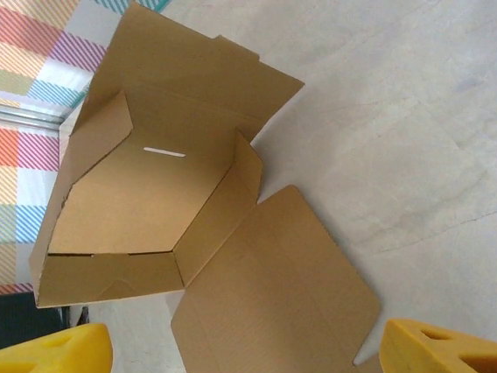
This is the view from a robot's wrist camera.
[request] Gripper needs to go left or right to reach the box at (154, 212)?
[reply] Left.
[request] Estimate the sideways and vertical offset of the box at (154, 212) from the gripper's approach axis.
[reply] Left by 3.5 in and down by 3.2 in.
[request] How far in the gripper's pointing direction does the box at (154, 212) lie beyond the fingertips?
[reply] ~9.5 in.
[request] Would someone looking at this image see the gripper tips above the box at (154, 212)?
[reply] No.
